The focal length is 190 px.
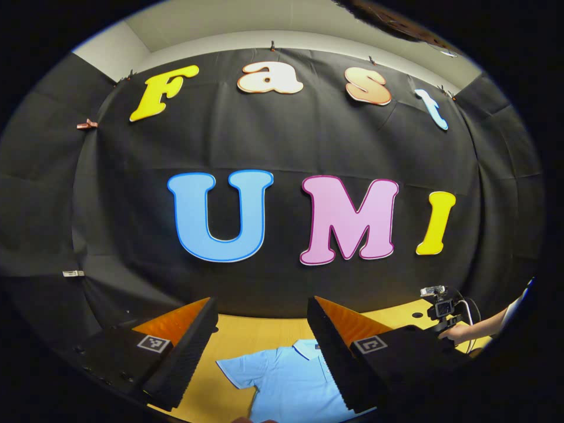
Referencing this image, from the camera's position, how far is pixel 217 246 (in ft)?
1.802

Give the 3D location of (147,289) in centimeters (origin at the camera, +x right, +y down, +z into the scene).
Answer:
(-53.3, 35.9, 54.6)

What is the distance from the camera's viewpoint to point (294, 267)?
0.587 meters

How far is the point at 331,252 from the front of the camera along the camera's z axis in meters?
0.586

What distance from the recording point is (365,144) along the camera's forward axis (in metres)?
0.561

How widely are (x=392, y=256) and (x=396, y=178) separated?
32.8 centimetres

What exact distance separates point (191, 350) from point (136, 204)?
65.6 cm

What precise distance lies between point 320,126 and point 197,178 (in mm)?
433

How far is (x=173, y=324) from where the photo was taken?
0.081 metres

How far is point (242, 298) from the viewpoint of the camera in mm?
594

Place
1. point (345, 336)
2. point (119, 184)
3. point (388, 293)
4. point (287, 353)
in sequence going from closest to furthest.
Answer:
point (345, 336) < point (287, 353) < point (119, 184) < point (388, 293)

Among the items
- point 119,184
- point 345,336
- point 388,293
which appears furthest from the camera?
point 388,293

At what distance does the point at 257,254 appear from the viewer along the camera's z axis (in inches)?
22.32

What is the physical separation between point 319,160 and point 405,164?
343 mm

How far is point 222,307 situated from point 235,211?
16.75 inches

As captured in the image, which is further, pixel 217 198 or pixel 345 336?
pixel 217 198

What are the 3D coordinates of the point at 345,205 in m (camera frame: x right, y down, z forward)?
(0.202, -0.021, 0.570)

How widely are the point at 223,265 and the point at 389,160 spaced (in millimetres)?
706

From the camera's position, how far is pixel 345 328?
85mm

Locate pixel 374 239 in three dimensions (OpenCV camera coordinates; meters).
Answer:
(0.326, 0.110, 0.594)

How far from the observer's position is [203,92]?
1.683 ft

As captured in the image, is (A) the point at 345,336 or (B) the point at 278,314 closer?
(A) the point at 345,336
